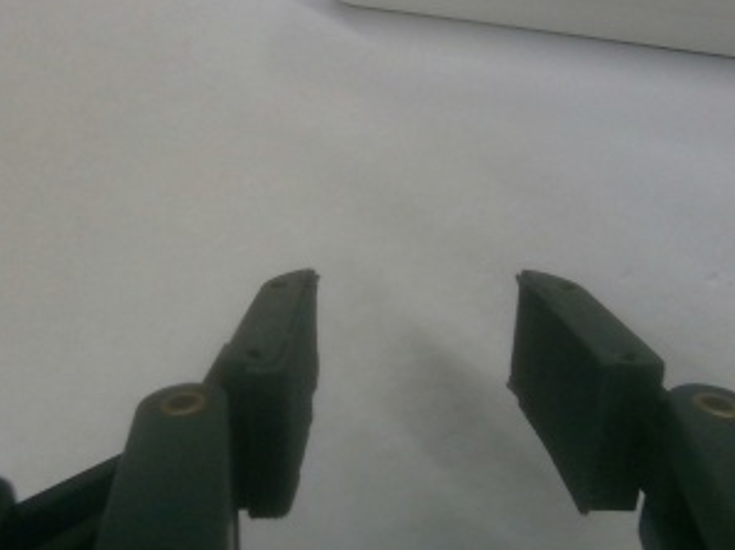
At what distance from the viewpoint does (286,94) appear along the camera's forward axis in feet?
0.558

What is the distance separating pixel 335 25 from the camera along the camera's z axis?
0.596 ft

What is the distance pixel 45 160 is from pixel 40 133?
0.037 feet

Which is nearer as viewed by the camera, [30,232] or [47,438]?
[47,438]

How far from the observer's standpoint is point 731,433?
62 mm

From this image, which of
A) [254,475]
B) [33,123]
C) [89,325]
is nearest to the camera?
[254,475]

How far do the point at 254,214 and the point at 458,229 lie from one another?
58 mm

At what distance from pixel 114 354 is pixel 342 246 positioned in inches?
2.57

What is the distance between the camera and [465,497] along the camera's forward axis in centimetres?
12.0

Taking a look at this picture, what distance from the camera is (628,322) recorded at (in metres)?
0.135

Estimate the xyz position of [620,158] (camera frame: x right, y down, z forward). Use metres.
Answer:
(0.074, -0.034, 0.156)

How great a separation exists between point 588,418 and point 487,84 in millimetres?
125

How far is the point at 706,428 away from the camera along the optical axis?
63 mm

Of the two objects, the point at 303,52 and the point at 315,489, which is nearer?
the point at 315,489

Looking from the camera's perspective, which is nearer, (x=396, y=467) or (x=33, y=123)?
(x=396, y=467)

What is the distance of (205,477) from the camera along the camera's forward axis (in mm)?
57

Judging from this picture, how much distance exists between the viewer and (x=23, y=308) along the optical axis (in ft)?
0.467

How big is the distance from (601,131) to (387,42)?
74mm

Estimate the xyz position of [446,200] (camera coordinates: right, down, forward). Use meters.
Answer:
(0.022, -0.021, 0.152)

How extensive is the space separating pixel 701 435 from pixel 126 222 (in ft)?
0.475

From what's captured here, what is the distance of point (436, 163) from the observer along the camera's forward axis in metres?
0.157

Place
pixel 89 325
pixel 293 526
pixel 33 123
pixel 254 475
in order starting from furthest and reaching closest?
1. pixel 33 123
2. pixel 89 325
3. pixel 293 526
4. pixel 254 475

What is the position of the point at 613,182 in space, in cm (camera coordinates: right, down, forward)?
(7.0, -2.6, 15.3)
